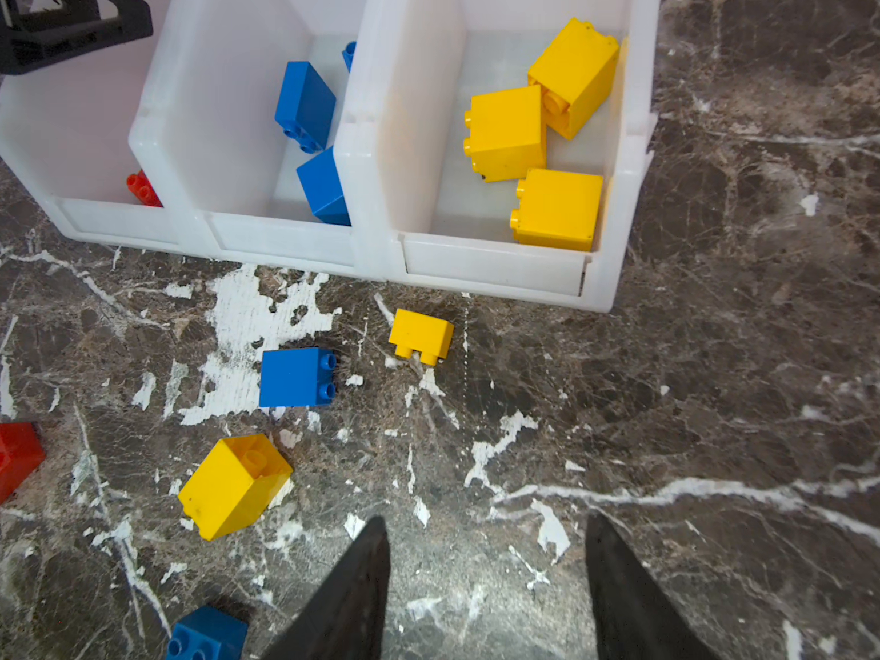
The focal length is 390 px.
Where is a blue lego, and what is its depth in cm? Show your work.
Pixel: (307, 99)
Opposite edges: (298, 142), (314, 69)
Apparent size = √((314 - 298)² + (142 - 69)²) = 75 px
True size ≈ 4.5 cm
Distance from the camera = focal length × true size / apparent size = 390 × 4.5 / 75 = 23.4 cm
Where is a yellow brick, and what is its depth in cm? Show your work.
Pixel: (505, 144)
Opposite edges: (464, 141), (545, 129)
Apparent size = √((545 - 464)² + (141 - 129)²) = 82 px
True size ≈ 4.4 cm
Distance from the camera = focal length × true size / apparent size = 390 × 4.4 / 82 = 20.9 cm
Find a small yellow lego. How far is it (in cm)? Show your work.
Pixel: (227, 495)
Opposite edges: (202, 463), (264, 510)
Apparent size = √((264 - 202)² + (510 - 463)²) = 78 px
True size ≈ 4.2 cm
Distance from the camera = focal length × true size / apparent size = 390 × 4.2 / 78 = 21.0 cm
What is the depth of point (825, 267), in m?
0.20
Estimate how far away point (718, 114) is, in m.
0.22
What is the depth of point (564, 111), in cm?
21.4
